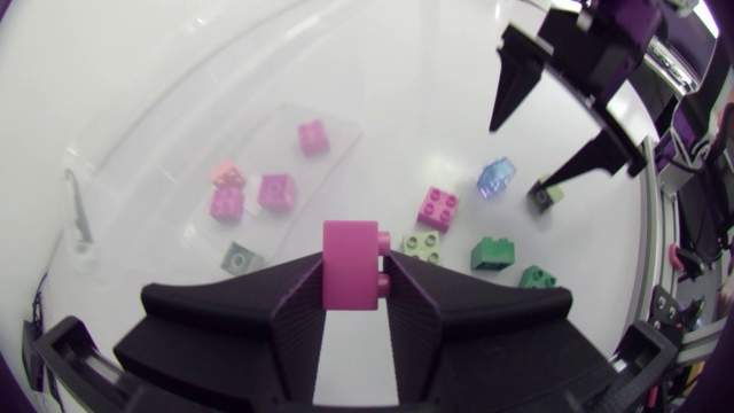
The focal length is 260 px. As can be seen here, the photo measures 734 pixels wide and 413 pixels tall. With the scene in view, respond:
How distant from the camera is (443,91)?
336 millimetres

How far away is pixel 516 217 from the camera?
0.232 meters

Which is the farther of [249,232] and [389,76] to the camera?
[389,76]

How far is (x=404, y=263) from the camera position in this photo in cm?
8.3

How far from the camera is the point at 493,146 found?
280 mm

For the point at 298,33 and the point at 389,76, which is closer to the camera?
the point at 389,76

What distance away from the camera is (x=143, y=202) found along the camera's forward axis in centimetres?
29.9

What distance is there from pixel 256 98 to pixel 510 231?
0.394m

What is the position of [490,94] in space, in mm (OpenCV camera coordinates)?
(195, -135, 327)

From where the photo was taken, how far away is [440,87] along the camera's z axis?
13.41 inches

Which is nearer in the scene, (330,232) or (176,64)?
(330,232)

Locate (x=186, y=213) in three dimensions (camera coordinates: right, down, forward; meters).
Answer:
(-0.215, 0.034, 0.278)

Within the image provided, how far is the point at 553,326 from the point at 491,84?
1.289 feet

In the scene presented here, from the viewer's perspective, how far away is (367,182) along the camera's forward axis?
272 mm

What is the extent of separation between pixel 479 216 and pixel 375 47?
339 mm

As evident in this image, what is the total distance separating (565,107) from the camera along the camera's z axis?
0.305 meters

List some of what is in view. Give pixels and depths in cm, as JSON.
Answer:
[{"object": "pale brick", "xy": [237, 260], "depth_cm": 21.6}, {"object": "held red brick", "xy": [346, 263], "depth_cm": 9.4}]

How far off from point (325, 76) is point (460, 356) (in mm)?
407
